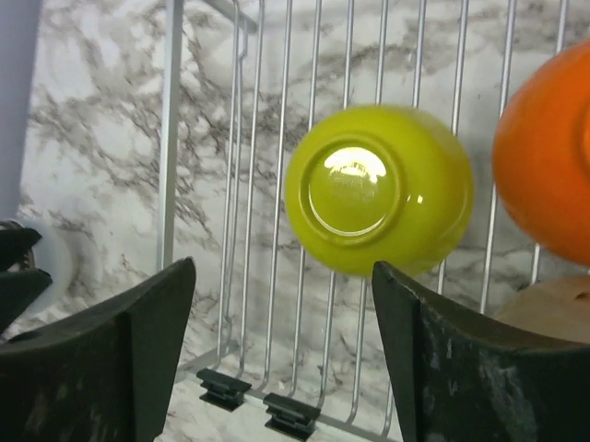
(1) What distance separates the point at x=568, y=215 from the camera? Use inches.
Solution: 6.1in, roughly.
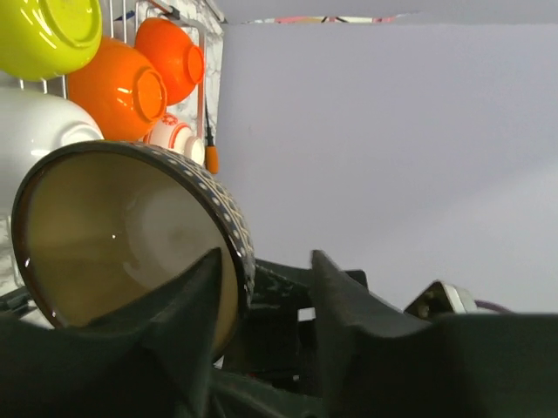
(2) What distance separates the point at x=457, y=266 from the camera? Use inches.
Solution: 30.3in, roughly.
